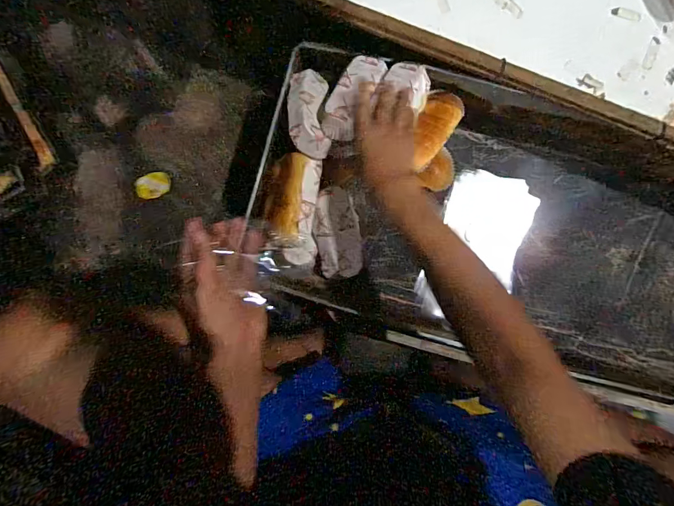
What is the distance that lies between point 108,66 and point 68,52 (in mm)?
37

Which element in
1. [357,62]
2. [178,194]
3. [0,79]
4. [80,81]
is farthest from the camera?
[357,62]

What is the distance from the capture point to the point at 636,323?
62.4 cm

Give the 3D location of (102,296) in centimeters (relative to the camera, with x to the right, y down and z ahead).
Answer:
(-21.8, 4.0, 35.8)

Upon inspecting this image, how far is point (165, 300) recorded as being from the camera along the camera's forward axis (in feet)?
1.397

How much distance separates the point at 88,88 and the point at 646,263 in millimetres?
809

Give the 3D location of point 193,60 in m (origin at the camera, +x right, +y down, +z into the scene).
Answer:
(-0.174, -0.234, 0.453)

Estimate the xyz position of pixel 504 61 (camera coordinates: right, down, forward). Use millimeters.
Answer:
(217, -247, 481)

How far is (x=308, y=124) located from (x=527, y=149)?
0.357 meters

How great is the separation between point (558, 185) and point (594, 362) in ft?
0.939

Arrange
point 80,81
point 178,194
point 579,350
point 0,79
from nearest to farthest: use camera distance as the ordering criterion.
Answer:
point 0,79 < point 80,81 < point 178,194 < point 579,350

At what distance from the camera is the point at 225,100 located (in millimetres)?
493

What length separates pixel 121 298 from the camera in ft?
1.237

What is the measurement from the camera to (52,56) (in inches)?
12.80

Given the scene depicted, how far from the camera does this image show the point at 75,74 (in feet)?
1.127

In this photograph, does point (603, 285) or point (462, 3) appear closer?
point (462, 3)

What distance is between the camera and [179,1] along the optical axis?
439 mm

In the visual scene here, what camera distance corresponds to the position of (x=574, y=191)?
61.7 cm

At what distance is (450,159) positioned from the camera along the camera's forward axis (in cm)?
60.0

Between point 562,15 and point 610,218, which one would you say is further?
point 610,218

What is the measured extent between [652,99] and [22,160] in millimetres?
689

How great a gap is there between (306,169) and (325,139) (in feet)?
0.161

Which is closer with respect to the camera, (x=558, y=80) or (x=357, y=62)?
(x=558, y=80)
